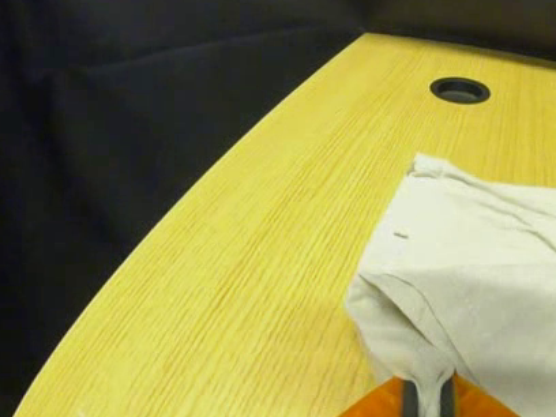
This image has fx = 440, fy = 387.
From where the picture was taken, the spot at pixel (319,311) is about 181 mm away.
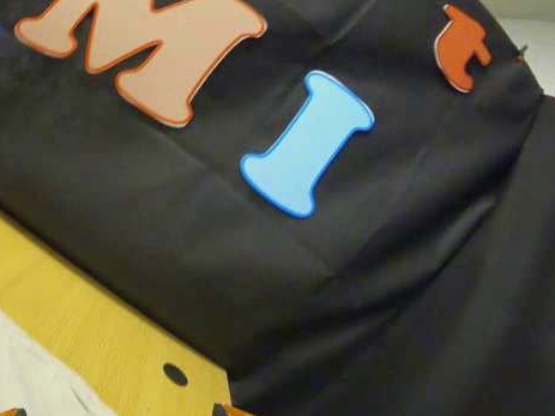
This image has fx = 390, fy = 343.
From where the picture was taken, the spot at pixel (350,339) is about 796 mm away.
